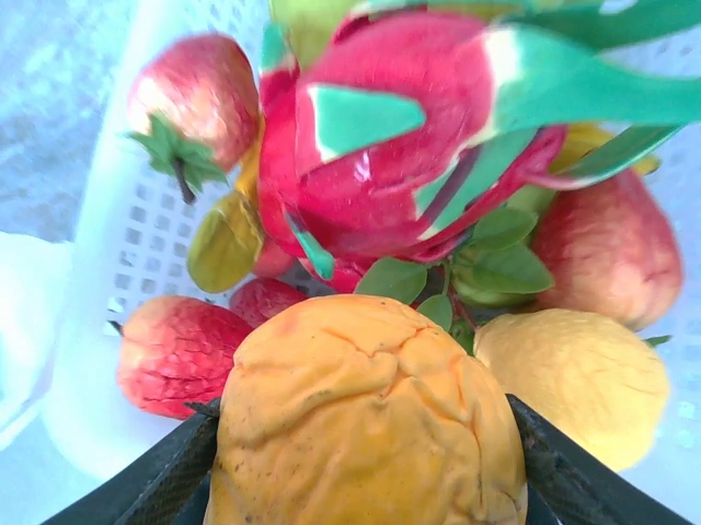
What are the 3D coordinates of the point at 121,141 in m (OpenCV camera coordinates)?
(-0.101, -0.052, 0.183)

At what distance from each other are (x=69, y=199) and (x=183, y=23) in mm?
179

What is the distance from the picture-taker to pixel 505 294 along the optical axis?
0.172 m

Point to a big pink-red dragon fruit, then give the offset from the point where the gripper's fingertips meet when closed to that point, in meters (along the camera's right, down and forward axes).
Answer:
(383,164), offset (0.007, -0.065, 0.036)

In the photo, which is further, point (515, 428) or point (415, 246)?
point (415, 246)

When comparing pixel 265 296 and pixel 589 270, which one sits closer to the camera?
pixel 589 270

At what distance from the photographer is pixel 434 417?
0.237ft

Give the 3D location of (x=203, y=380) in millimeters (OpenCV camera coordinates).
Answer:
(-61, 47, 173)

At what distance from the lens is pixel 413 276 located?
0.587 ft

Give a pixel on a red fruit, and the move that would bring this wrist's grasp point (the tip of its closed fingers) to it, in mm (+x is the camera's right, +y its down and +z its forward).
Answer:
[619,246], offset (91, -41, 55)

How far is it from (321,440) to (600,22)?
0.165 metres

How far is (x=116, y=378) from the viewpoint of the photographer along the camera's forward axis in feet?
0.570

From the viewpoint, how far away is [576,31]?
0.503 feet

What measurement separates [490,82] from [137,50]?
158 millimetres

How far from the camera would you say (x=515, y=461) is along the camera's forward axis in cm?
7.5

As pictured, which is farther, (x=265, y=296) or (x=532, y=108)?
(x=265, y=296)

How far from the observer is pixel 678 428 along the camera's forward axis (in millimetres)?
153

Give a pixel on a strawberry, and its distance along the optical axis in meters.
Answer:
(175, 350), 0.168 meters

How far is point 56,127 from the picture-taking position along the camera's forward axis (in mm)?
323

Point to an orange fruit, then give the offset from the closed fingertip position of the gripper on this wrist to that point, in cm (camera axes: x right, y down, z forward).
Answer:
[367, 421], offset (0.0, -0.9, -2.6)

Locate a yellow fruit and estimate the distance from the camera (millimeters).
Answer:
[575,383], 123 millimeters

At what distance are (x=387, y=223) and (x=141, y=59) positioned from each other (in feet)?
0.456
